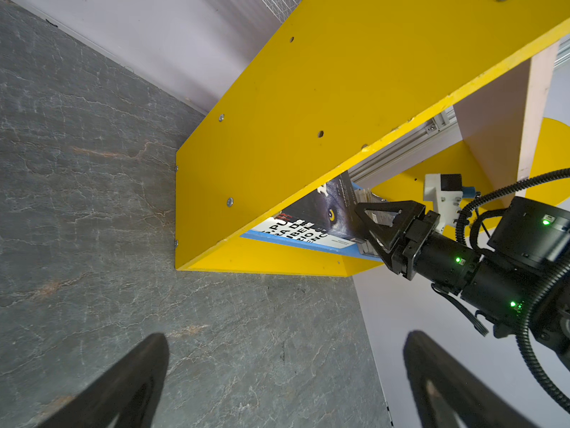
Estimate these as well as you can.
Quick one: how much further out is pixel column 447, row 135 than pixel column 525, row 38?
Pixel column 447, row 135 sits 58.0 centimetres further back.
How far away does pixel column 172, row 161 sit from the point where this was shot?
It's about 41.5 centimetres away.
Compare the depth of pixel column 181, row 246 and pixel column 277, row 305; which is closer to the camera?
It looks like pixel column 181, row 246 is nearer.
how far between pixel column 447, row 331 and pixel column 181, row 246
roughly 65.4 centimetres
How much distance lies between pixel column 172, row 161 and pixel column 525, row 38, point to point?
~43.4 centimetres
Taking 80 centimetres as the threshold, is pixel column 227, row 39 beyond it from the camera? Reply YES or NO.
NO
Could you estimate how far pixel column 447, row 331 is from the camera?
The depth is 60.8 centimetres.
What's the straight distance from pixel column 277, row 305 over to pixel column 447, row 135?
My estimate is 66.6 centimetres.
